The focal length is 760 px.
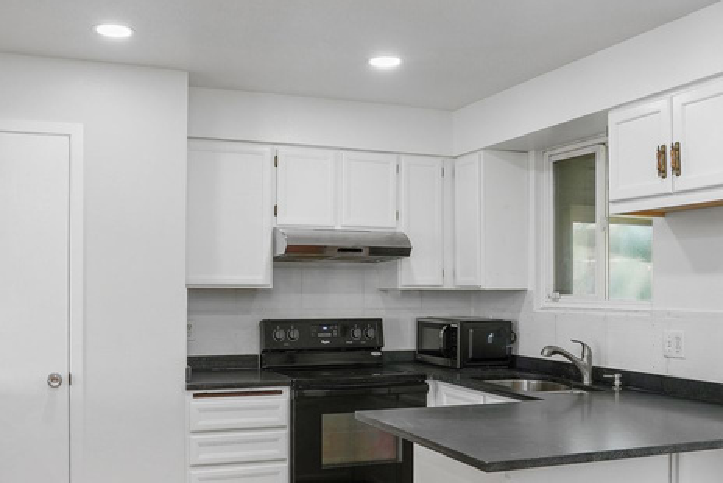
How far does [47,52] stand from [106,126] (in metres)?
0.40

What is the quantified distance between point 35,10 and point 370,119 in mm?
1982

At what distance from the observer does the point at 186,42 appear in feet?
10.9

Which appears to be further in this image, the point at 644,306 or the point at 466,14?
the point at 644,306

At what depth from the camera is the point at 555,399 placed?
127 inches

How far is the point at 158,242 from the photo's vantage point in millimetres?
3608

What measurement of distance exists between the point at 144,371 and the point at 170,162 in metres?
1.01

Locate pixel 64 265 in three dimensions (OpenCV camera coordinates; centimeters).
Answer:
(-137, 12, 343)

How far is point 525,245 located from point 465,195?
1.51 feet

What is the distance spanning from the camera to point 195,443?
362 centimetres

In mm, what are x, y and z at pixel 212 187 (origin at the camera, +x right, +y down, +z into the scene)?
(-792, -275, 4018)

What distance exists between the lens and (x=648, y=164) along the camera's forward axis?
3188 millimetres

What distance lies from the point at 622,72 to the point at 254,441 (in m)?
2.40

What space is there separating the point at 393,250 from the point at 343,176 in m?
0.50

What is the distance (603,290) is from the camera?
4031 millimetres

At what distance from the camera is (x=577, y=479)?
2398 millimetres

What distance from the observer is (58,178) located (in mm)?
3455

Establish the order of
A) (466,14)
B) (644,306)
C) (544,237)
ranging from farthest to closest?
1. (544,237)
2. (644,306)
3. (466,14)

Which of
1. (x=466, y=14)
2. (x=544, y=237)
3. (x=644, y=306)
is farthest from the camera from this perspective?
(x=544, y=237)

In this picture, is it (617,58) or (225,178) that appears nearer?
(617,58)

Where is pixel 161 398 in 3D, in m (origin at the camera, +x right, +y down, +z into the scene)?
(-0.96, 0.75, 3.56)

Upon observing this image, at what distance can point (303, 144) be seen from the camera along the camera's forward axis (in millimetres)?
4248

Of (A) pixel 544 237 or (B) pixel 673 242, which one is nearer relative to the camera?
(B) pixel 673 242
